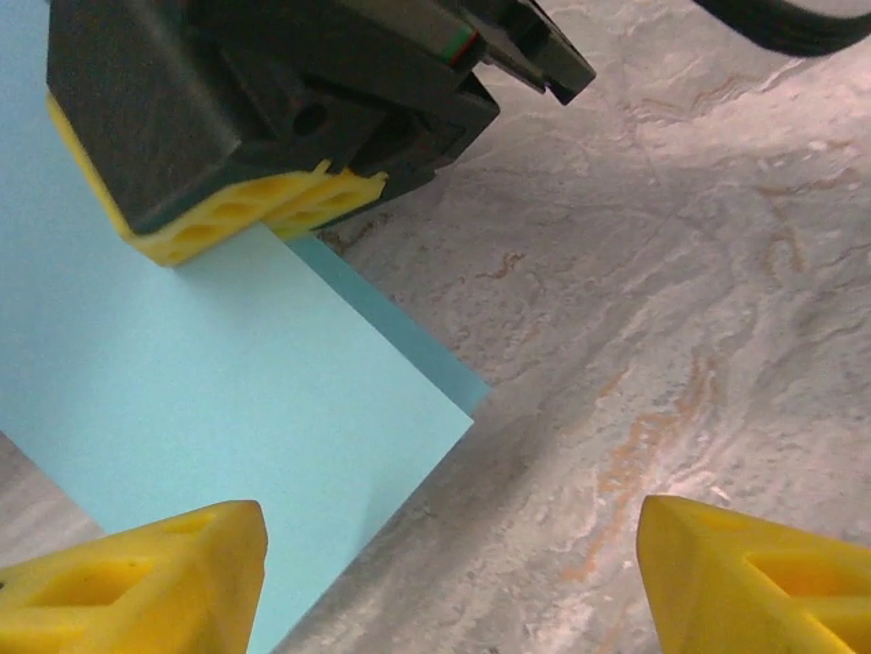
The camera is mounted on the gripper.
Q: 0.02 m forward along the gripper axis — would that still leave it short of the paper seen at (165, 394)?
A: Yes
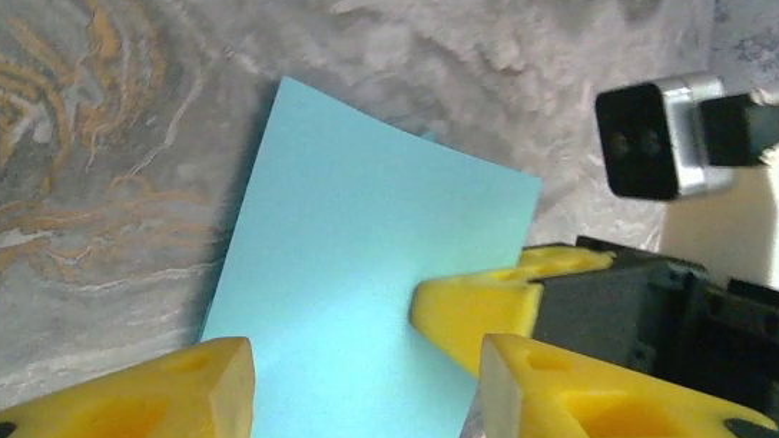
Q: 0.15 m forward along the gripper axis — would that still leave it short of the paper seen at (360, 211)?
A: No
